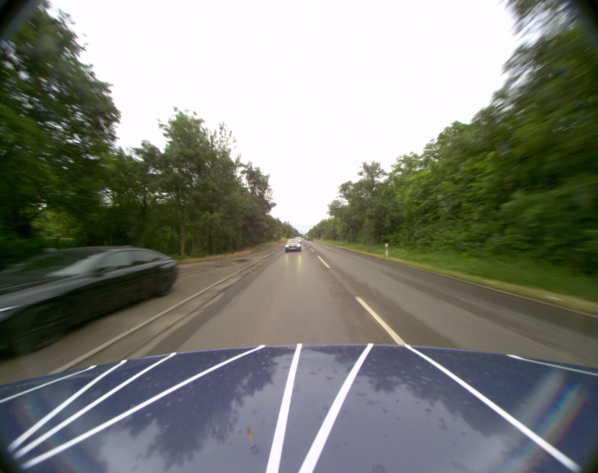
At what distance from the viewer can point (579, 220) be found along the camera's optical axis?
6423 mm

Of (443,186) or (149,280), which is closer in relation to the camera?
(149,280)

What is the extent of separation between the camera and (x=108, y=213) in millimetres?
19521

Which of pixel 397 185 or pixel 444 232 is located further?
pixel 397 185

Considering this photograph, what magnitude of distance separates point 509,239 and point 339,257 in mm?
9934

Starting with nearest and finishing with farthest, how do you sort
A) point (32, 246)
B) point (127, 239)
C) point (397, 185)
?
point (32, 246)
point (127, 239)
point (397, 185)

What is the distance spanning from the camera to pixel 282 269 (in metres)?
11.3

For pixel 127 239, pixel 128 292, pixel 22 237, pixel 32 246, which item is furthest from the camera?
pixel 127 239

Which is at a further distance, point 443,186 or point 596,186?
point 443,186

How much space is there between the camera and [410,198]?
17.6 m

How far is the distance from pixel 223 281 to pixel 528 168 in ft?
47.9

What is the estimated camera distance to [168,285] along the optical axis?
237 inches

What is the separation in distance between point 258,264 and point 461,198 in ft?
46.1

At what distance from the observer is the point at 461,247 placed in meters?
12.1

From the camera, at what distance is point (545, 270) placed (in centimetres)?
772

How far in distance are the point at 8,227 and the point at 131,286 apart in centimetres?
1955

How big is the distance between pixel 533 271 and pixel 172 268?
41.9ft

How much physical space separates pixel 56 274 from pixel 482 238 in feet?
54.0

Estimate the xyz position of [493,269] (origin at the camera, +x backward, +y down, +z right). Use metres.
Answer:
(-9.08, 1.32, 8.35)

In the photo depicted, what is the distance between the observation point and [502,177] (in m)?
10.2

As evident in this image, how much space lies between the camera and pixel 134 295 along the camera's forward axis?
481 cm

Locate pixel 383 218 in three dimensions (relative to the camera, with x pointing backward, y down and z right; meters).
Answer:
(-22.43, -2.15, 8.88)

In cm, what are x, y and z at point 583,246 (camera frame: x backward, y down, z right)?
(-641, 22, 864)
